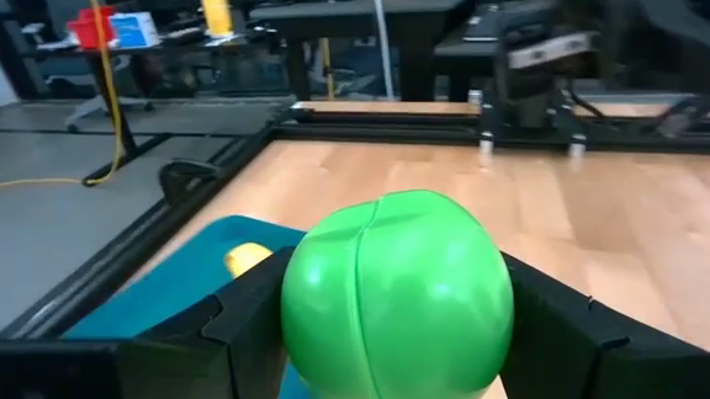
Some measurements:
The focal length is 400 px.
The depth at the spot at pixel (259, 282) is 7.9 centimeters.
Checking the spot at pixel (289, 47) against the spot at pixel (149, 314), the farther from the camera turns out to be the spot at pixel (289, 47).
Measured from the camera, the spot at pixel (38, 244) is 196.8 centimeters away.
Seen from the camera, the spot at pixel (460, 261) lies at a depth of 7.0 centimeters.
In camera coordinates, the spot at pixel (180, 325) has a depth of 6.3 centimeters.
